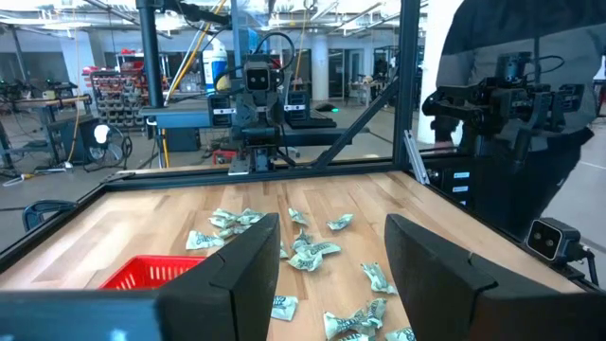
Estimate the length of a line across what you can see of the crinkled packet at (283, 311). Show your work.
Physical span ~ 2.1 cm
Endpoints: (282, 319), (286, 297)
Apparent span = sqrt((286 - 282)**2 + (319 - 297)**2) = 22 px
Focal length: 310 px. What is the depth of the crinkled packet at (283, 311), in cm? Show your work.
Distance = focal length * physical span / apparent span = 310 * 2.1 / 22 = 29.6 cm
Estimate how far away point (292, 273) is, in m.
0.340
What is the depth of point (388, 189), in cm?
52.7
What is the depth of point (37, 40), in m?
3.092
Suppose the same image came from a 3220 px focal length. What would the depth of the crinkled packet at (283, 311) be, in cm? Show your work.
Distance = focal length * physical span / apparent span = 3220 * 2.1 / 22 = 307.4 cm
